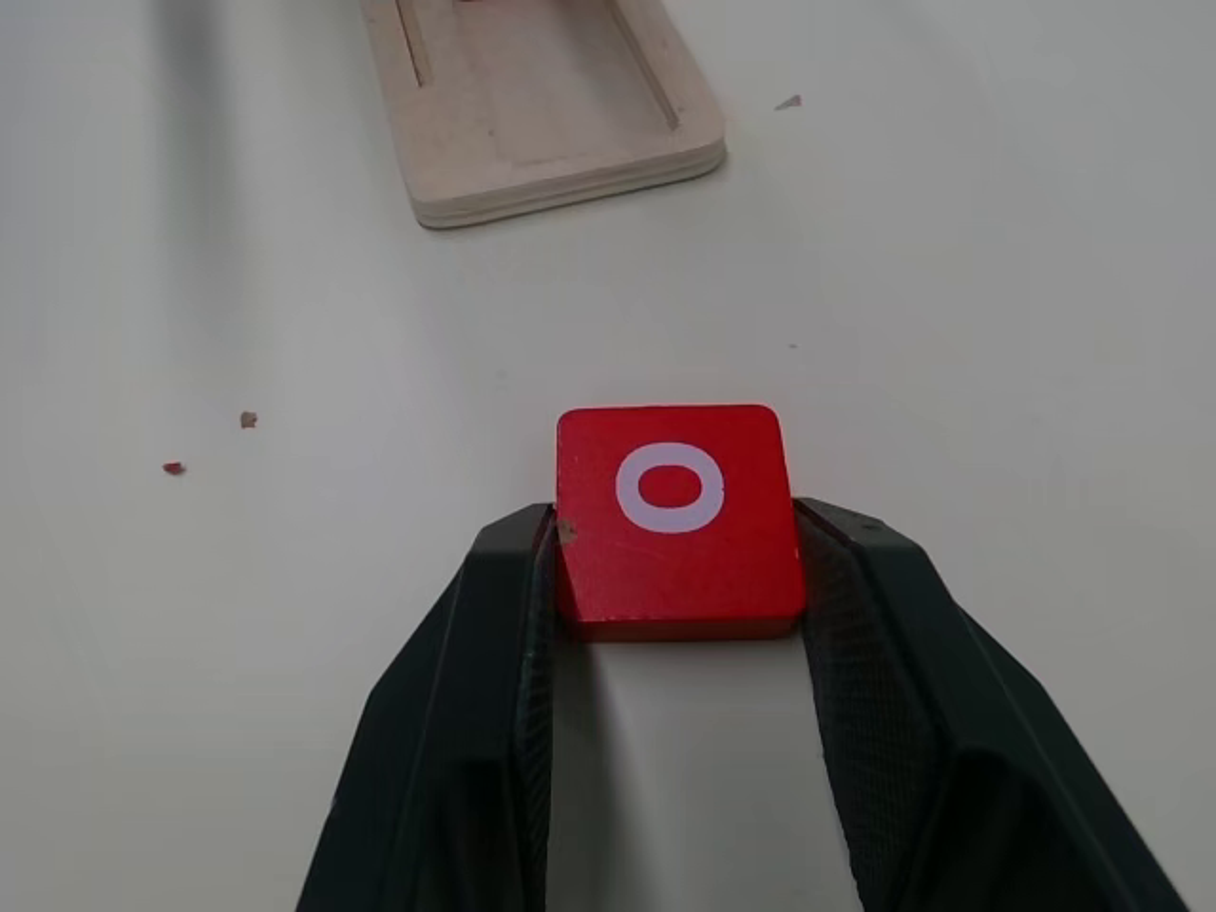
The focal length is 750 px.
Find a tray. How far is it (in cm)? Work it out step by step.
Position in the image: (542, 107)
Opposite edges: (388, 119), (689, 55)
Size in the image = √((689 - 388)² + (119 - 55)²) = 308 px
Actual size ≈ 6.3 cm
Depth = focal length · actual size / size in the image = 750 · 6.3 / 308 = 15.3 cm
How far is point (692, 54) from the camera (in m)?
0.163
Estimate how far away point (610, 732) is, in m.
0.098
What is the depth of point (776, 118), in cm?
15.4
